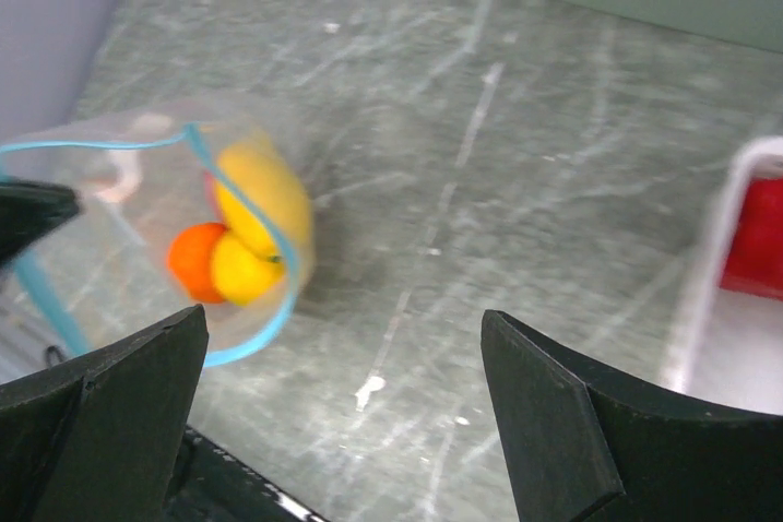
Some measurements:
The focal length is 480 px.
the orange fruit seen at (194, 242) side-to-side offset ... Left 0.14 m
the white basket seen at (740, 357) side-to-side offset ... Right 0.27 m
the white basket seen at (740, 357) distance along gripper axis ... 0.08 m
